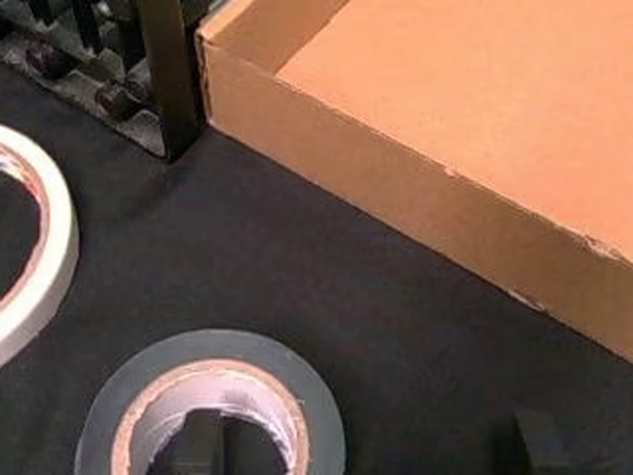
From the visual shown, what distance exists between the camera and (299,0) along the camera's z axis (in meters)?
0.26

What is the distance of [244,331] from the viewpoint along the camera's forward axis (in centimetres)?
21.6

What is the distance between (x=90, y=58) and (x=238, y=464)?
5.34 inches

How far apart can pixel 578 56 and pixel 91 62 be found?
171 millimetres

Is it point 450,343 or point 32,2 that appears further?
point 32,2

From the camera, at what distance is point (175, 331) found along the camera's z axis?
0.709ft

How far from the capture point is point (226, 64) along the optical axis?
22.7 centimetres

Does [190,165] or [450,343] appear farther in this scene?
[190,165]

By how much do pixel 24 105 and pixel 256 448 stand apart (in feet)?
0.48

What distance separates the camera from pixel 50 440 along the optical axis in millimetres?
198

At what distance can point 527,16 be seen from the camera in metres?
0.29

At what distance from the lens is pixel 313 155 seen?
0.23 meters

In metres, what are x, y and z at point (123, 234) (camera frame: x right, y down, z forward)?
(-0.057, -0.001, 0.235)

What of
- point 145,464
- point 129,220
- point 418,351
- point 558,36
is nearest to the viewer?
point 145,464

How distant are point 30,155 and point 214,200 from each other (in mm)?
57

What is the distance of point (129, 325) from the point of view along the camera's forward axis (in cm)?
21.7

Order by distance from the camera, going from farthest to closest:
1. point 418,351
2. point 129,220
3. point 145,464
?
point 129,220
point 418,351
point 145,464

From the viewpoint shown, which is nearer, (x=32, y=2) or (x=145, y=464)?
(x=145, y=464)

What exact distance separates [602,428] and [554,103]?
11.6 centimetres

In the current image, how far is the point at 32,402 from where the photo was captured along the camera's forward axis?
0.670 ft

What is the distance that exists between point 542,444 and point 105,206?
0.14 m

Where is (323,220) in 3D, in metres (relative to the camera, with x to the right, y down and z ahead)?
(0.002, -0.005, 0.238)

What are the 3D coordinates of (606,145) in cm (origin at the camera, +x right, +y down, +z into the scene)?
(9.7, -3.1, 25.5)
